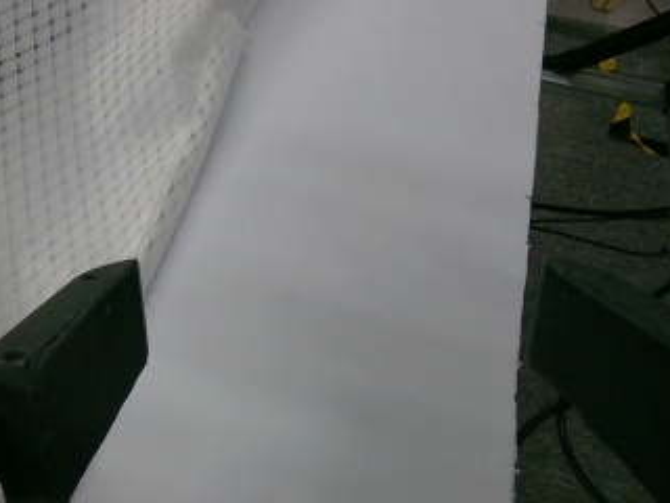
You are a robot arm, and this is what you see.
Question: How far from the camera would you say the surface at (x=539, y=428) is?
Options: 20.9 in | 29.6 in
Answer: 29.6 in

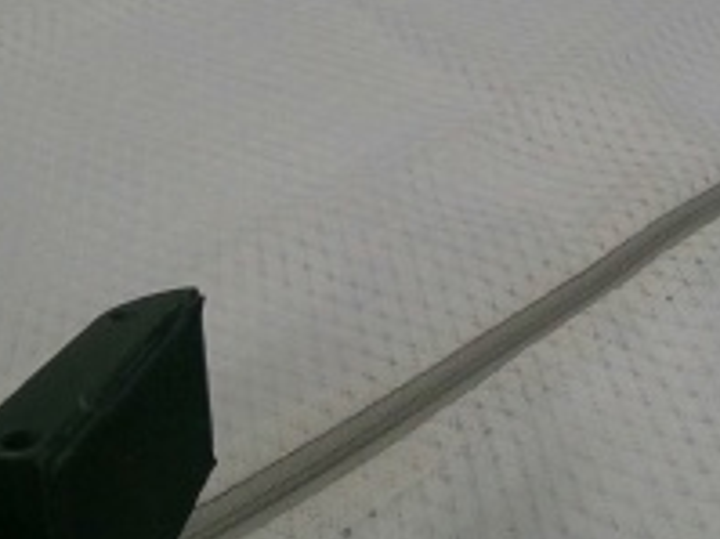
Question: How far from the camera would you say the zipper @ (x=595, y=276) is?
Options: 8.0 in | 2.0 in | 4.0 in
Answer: 8.0 in

